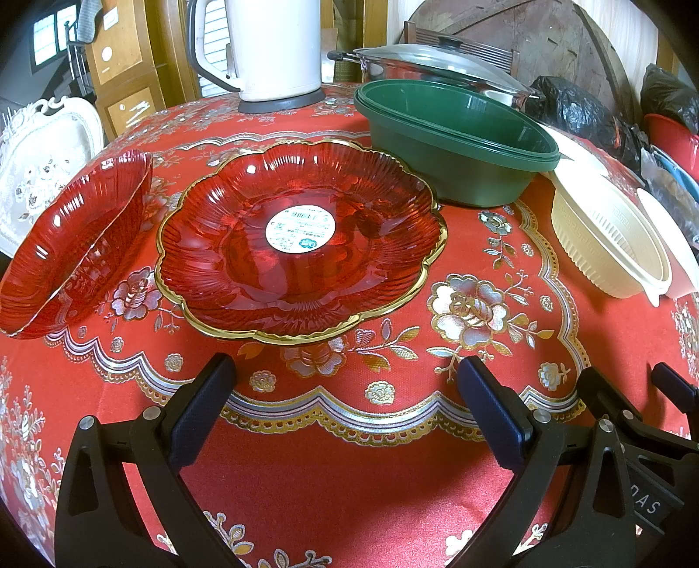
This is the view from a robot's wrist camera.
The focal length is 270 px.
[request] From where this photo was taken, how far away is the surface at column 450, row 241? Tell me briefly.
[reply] From the lens, the surface at column 450, row 241 is about 16.1 centimeters away.
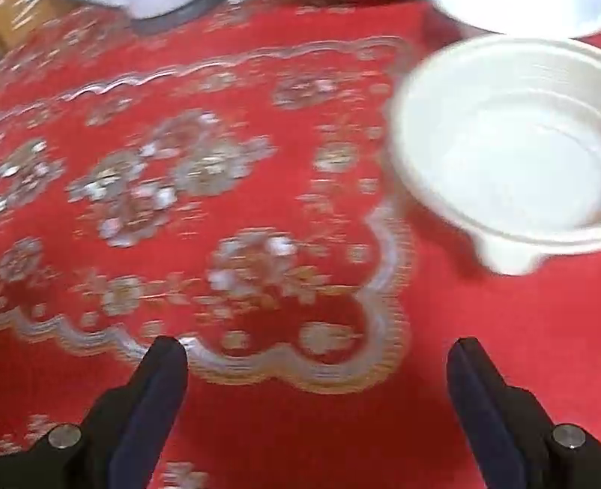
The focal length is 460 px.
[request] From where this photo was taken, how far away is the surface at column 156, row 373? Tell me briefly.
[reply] From the lens, the surface at column 156, row 373 is about 9.8 centimeters away.
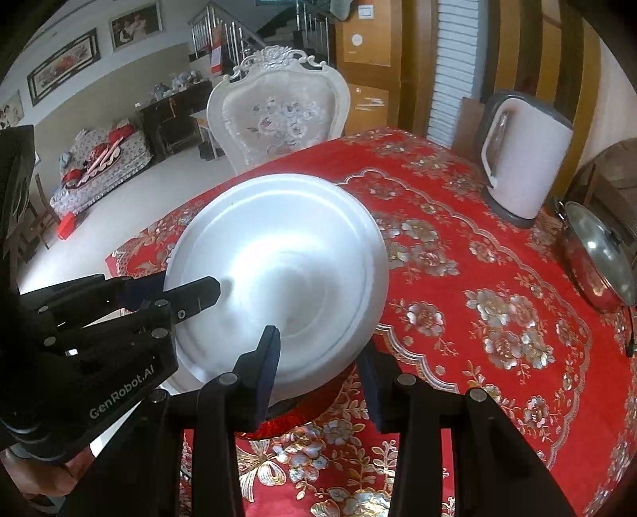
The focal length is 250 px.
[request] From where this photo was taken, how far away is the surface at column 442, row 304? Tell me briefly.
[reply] From the lens, the surface at column 442, row 304 is about 26.8 centimeters away.
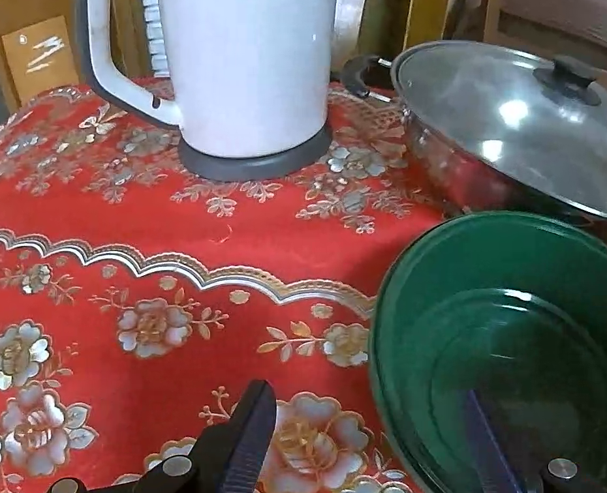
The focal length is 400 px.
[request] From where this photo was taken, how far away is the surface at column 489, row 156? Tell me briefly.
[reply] From the lens, the surface at column 489, row 156 is about 32.3 centimeters away.
